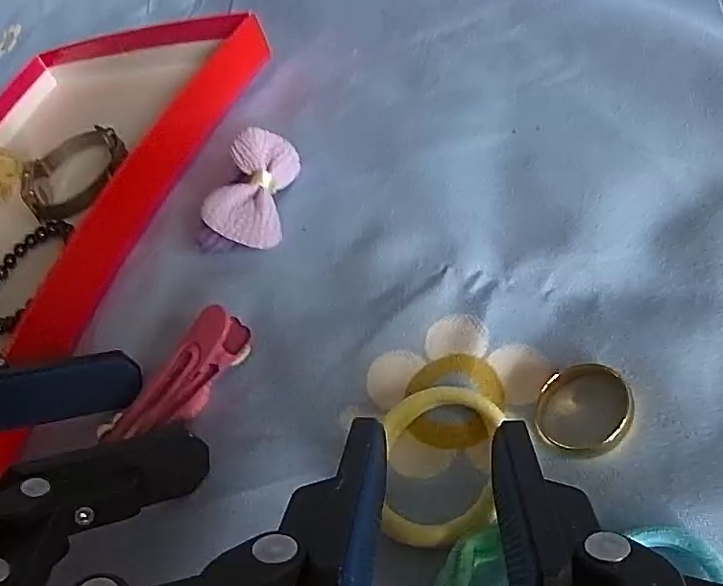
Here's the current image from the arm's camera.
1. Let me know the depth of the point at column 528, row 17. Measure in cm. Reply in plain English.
Roughly 21.1 cm.
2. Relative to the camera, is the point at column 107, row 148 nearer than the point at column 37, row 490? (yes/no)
no
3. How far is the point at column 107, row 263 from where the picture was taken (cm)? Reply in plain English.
The camera is 21.8 cm from the point at column 107, row 263.
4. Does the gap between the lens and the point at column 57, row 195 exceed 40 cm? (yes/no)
no
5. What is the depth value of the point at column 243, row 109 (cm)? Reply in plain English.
Approximately 26.9 cm.
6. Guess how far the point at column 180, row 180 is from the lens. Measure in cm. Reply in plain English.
24.9 cm, roughly.
